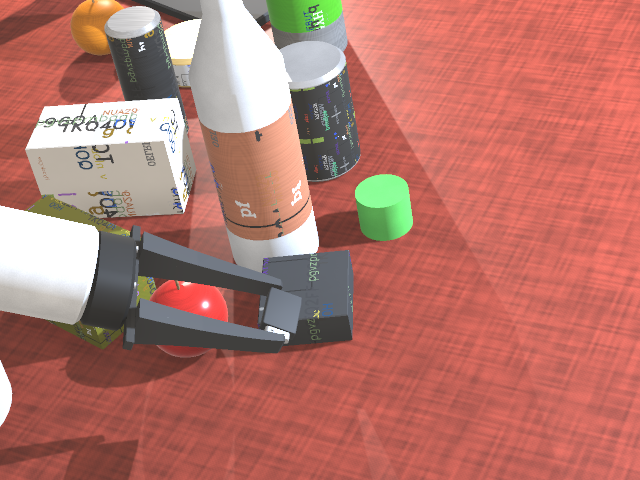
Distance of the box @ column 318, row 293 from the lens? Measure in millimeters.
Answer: 1088
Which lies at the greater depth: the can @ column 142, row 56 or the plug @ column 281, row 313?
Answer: can
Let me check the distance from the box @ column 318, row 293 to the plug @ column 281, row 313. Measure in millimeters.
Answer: 131
